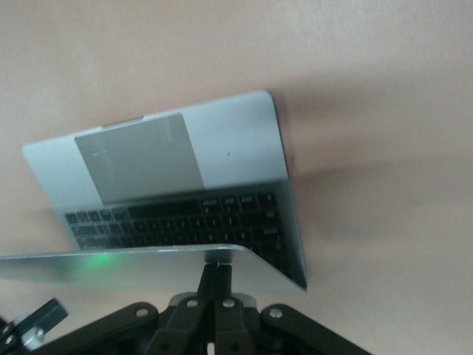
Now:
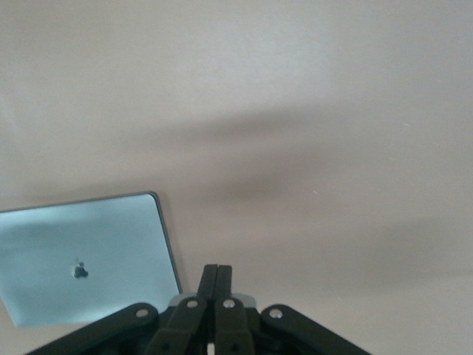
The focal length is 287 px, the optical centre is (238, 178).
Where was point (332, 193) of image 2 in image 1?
out of view
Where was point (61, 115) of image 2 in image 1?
out of view
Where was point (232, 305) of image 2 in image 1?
on the gripper
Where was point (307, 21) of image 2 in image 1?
out of view
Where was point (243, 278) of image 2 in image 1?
[417, 245]
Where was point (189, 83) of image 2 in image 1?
out of view
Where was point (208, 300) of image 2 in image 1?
on the gripper
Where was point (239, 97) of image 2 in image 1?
out of view
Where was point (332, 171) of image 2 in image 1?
out of view
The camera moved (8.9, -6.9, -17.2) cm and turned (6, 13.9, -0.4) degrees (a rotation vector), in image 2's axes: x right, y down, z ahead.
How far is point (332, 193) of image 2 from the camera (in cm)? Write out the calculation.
Same point in image 1: out of view, so can't triangulate
Depth ≈ 40.9 cm
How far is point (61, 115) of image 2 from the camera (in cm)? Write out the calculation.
Same point in image 1: out of view, so can't triangulate
Depth ≈ 39.4 cm
